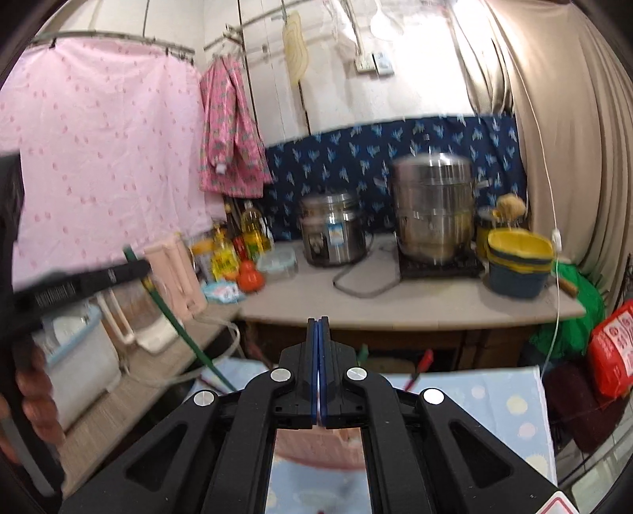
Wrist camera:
Query: Which one is more distant from the lens: the spot at (x=274, y=392) or the spot at (x=175, y=162)?
[1] the spot at (x=274, y=392)
[2] the spot at (x=175, y=162)
Result: 2
Query: Estimate how far from the lens the spot at (x=442, y=376) is.
[1] 58.5 centimetres
[2] 28.7 centimetres
[3] 40.9 centimetres
Result: 3
Query: At what distance from the camera does the spot at (x=229, y=238) appear?
[1] 44.7 centimetres
[2] 94.8 centimetres
[3] 138.2 centimetres
[4] 65.1 centimetres
Result: 2
Query: Depth of the spot at (x=159, y=99) from the viewer?
[1] 70.9 centimetres
[2] 127.3 centimetres
Result: 1
Query: I'd like to know the distance between the spot at (x=262, y=90) and the spot at (x=442, y=376).
[1] 91.0 centimetres
[2] 141.7 centimetres
Result: 2
Query: I'm wondering how far the spot at (x=334, y=71) is from the spot at (x=175, y=162).
[1] 158.9 centimetres
[2] 85.2 centimetres
Result: 2
